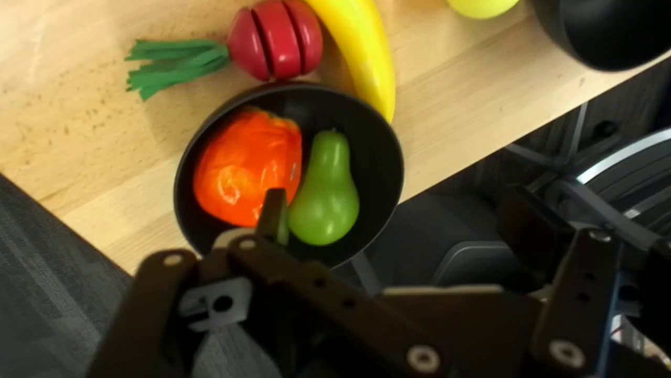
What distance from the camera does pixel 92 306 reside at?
1.332 meters

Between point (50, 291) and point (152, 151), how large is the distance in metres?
1.308

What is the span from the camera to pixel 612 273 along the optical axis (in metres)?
0.090

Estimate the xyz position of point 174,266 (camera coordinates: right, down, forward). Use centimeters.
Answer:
(-4.2, 2.0, 10.0)

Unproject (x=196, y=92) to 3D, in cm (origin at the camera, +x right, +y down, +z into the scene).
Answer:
(-10.3, -7.3, 28.5)

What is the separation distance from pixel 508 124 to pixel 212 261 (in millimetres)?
341

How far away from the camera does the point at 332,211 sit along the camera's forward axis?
303 millimetres

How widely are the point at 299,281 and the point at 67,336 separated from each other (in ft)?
5.476

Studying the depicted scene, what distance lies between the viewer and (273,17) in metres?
0.230

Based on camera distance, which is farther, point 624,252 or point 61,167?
point 61,167

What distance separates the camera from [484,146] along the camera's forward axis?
374 millimetres

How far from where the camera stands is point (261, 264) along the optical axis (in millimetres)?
99

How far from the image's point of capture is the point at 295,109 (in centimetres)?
30.8

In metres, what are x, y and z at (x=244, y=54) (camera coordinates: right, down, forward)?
(-0.057, -0.083, 0.236)

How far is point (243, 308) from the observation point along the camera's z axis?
106 millimetres

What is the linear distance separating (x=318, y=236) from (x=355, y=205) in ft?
0.132

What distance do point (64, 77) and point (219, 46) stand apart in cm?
10.9

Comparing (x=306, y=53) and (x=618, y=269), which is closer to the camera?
(x=618, y=269)

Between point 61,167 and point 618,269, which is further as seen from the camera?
point 61,167

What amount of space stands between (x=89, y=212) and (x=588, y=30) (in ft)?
1.464

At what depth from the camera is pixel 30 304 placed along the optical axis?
127.7cm
